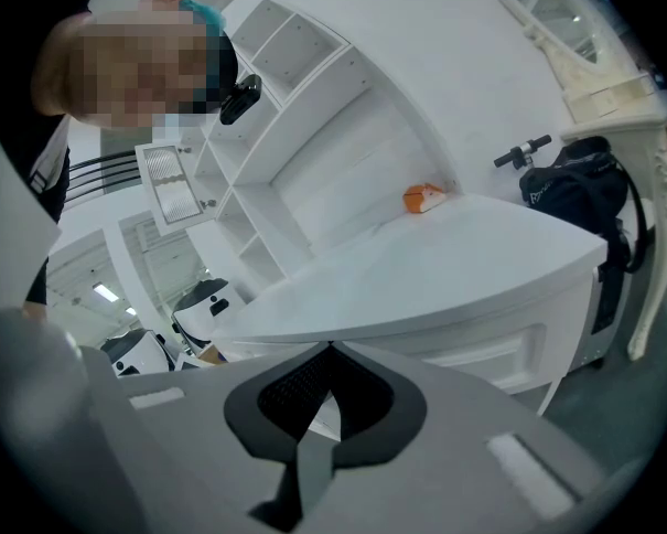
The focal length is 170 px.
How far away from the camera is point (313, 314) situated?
0.221 meters

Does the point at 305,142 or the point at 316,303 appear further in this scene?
the point at 305,142

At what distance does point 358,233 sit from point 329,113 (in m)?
0.510

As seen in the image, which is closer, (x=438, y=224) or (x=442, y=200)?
(x=438, y=224)

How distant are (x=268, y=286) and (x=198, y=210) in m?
0.569

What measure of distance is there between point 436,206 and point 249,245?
0.764 metres

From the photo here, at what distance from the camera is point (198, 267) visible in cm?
482.9

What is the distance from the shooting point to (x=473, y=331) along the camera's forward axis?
0.101 metres

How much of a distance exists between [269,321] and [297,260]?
497mm

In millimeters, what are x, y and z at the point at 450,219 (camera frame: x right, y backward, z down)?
(199, -244, -81)

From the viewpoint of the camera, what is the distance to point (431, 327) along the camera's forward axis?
10.9 cm

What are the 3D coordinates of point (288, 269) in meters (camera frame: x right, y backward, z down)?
(-0.200, -0.725, 0.012)

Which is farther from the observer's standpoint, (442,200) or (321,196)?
(321,196)

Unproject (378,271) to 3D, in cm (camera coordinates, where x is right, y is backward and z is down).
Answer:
(6.3, -22.9, 0.7)

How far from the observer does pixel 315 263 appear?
26.60 inches

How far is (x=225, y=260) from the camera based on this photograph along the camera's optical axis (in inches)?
57.43

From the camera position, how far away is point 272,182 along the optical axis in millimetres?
805

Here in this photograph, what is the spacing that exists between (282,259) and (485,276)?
708 mm

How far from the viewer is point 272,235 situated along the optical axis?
0.718m

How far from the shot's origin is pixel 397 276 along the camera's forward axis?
0.184 m

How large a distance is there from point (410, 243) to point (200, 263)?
20.183 feet

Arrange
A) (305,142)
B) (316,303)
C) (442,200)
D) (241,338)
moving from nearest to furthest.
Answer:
(316,303) → (241,338) → (442,200) → (305,142)

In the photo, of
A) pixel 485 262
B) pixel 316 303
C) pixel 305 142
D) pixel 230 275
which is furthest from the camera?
pixel 230 275
